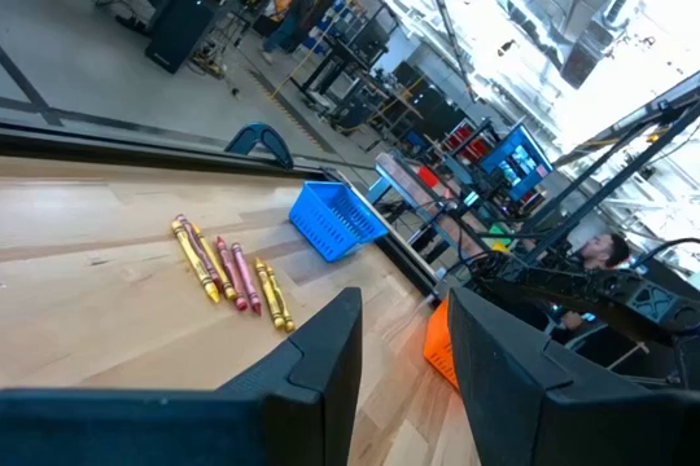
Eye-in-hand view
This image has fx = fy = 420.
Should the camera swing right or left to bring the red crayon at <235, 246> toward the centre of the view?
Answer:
Left.
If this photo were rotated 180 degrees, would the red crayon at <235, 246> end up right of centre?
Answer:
Yes.
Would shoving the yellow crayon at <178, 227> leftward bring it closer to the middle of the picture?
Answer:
No.
